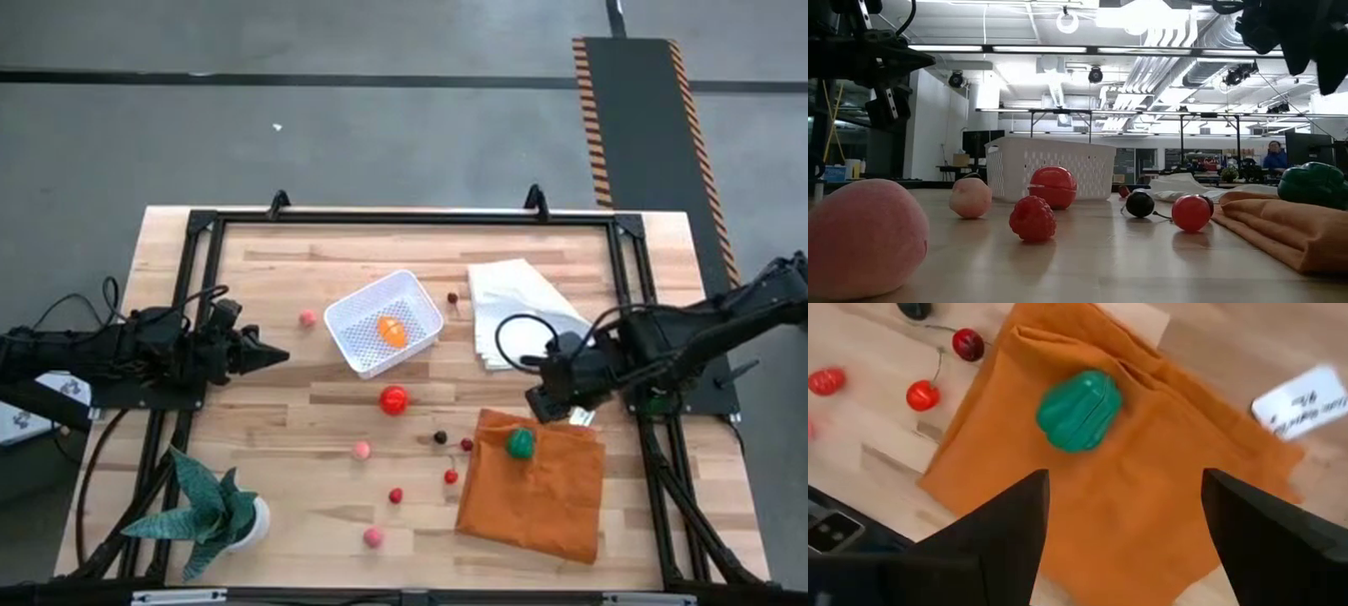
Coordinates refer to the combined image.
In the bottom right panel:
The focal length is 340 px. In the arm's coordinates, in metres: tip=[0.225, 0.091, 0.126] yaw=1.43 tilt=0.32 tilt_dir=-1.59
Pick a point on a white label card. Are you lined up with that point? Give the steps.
White label card: at (1302, 402)
Where the gripper would land: (1177, 379)
Error right in the image ~ 0.078 m
Error up in the image ~ -0.012 m
Image right, in the arm's axes = (cos(yaw), sin(yaw)) = (cos(1.43), sin(1.43)) = (0.140, 0.990)
Image up, in the arm's axes = (-sin(yaw), cos(yaw)) = (-0.990, 0.140)
Move = error right * image right + error up * image up = 0.078 * (0.140, 0.990) + (-0.012) * (-0.990, 0.140) = (0.023, 0.076) m
Target = tip + move = (0.225, 0.091) + (0.023, 0.076) = (0.248, 0.167) m
Length of the move = sqrt(0.023**2 + 0.076**2) = 0.079 m
Lined up (within 0.02 m)? 0.079 >= 0.02, so no
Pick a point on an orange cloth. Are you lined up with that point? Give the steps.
Orange cloth: at (1113, 497)
Where the gripper would land: (1177, 379)
Error right in the image ~ -0.041 m
Error up in the image ~ -0.100 m
Image right, in the arm's axes = (cos(yaw), sin(yaw)) = (cos(1.43), sin(1.43)) = (0.140, 0.990)
Image up, in the arm's axes = (-sin(yaw), cos(yaw)) = (-0.990, 0.140)
Move = error right * image right + error up * image up = -0.041 * (0.140, 0.990) + (-0.100) * (-0.990, 0.140) = (0.093, -0.055) m
Target = tip + move = (0.225, 0.091) + (0.093, -0.055) = (0.318, 0.036) m
Length of the move = sqrt(0.093**2 + (-0.055)**2) = 0.108 m
Lined up (within 0.02 m)? 0.108 >= 0.02, so no
